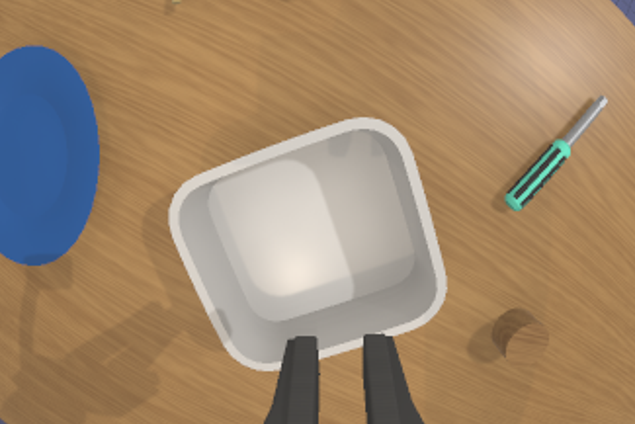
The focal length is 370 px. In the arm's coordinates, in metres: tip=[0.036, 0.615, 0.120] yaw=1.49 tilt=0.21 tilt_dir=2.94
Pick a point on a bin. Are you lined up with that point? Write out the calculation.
Bin: at (311, 243)
Where the gripper would land: (331, 239)
Offset right in the picture ~ -0.014 m
Offset up in the picture ~ -0.002 m
Picture right, in the arm's axes = (cos(yaw), sin(yaw)) = (cos(1.49), sin(1.49)) = (0.081, 0.997)
Picture up, in the arm's axes = (-sin(yaw), cos(yaw)) = (-0.997, 0.081)
Move = offset right * picture right + offset up * picture up = -0.014 * (0.081, 0.997) + (-0.002) * (-0.997, 0.081) = (0.001, -0.014) m
Target = tip + move = (0.036, 0.615) + (0.001, -0.014) = (0.037, 0.601) m
Length of the move = sqrt(0.001**2 + (-0.014)**2) = 0.014 m
Lined up (within 0.02 m)? 0.014 < 0.02, so yes
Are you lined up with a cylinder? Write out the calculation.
Cylinder: at (520, 337)
Where the gripper would land: (331, 239)
Offset right in the picture ~ 0.146 m
Offset up in the picture ~ -0.077 m
Picture right, in the arm's axes = (cos(yaw), sin(yaw)) = (cos(1.49), sin(1.49)) = (0.081, 0.997)
Picture up, in the arm's axes = (-sin(yaw), cos(yaw)) = (-0.997, 0.081)
Move = offset right * picture right + offset up * picture up = 0.146 * (0.081, 0.997) + (-0.077) * (-0.997, 0.081) = (0.089, 0.139) m
Target = tip + move = (0.036, 0.615) + (0.089, 0.139) = (0.125, 0.754) m
Length of the move = sqrt(0.089**2 + 0.139**2) = 0.165 m
Lined up (within 0.02 m)? 0.165 >= 0.02, so no
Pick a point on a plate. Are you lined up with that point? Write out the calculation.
Plate: at (30, 155)
Where the gripper would land: (331, 239)
Offset right in the picture ~ -0.253 m
Offset up in the picture ~ 0.082 m
Picture right, in the arm's axes = (cos(yaw), sin(yaw)) = (cos(1.49), sin(1.49)) = (0.081, 0.997)
Picture up, in the arm's axes = (-sin(yaw), cos(yaw)) = (-0.997, 0.081)
Move = offset right * picture right + offset up * picture up = -0.253 * (0.081, 0.997) + 0.082 * (-0.997, 0.081) = (-0.102, -0.246) m
Target = tip + move = (0.036, 0.615) + (-0.102, -0.246) = (-0.066, 0.369) m
Length of the move = sqrt((-0.102)**2 + (-0.246)**2) = 0.266 m
Lined up (within 0.02 m)? 0.266 >= 0.02, so no
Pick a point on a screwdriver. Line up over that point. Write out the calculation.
Screwdriver: at (550, 161)
Where the gripper would land: (331, 239)
Offset right in the picture ~ 0.163 m
Offset up in the picture ~ 0.057 m
Picture right, in the arm's axes = (cos(yaw), sin(yaw)) = (cos(1.49), sin(1.49)) = (0.081, 0.997)
Picture up, in the arm's axes = (-sin(yaw), cos(yaw)) = (-0.997, 0.081)
Move = offset right * picture right + offset up * picture up = 0.163 * (0.081, 0.997) + 0.057 * (-0.997, 0.081) = (-0.044, 0.167) m
Target = tip + move = (0.036, 0.615) + (-0.044, 0.167) = (-0.008, 0.782) m
Length of the move = sqrt((-0.044)**2 + 0.167**2) = 0.173 m
Already lined up (within 0.02 m)? 0.173 >= 0.02, so no
